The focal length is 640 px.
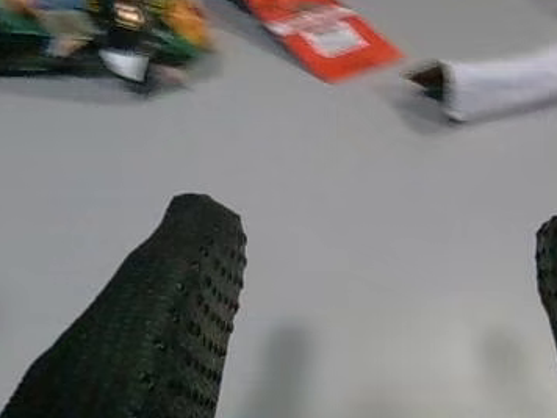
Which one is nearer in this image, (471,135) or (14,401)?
(14,401)

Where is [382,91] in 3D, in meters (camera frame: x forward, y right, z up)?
(0.287, 0.048, 0.054)

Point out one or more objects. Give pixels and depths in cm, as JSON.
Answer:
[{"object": "white roll", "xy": [506, 82], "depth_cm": 26.5}, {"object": "red wrapper", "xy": [309, 18], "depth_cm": 31.4}, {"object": "black wrapper", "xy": [52, 11], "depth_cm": 25.3}]

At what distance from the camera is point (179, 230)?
0.088m

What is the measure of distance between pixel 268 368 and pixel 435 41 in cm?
22.9

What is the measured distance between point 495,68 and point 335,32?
8.5 centimetres

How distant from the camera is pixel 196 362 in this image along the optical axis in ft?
0.256

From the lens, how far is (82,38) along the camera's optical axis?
260mm

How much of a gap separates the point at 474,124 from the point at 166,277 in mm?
221

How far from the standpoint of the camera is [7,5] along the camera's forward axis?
9.98 inches

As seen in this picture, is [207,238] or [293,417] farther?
[293,417]

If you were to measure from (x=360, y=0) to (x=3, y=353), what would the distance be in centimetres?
28.0

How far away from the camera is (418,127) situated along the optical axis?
0.870 ft

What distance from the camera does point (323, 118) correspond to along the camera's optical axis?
26.6cm

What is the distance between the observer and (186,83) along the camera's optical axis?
0.918 ft

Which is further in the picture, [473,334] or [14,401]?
[473,334]

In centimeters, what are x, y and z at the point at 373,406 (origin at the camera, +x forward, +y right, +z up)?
(16.1, 2.4, -5.0)

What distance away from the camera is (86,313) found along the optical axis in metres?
0.073
